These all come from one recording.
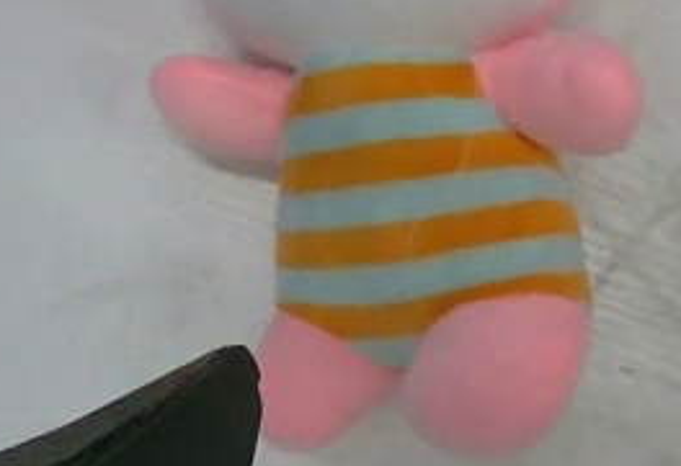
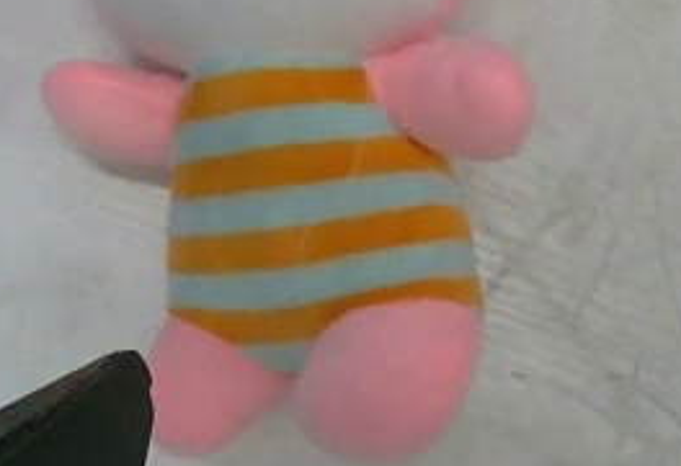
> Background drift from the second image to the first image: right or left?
Right.
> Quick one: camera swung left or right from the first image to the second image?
Right.
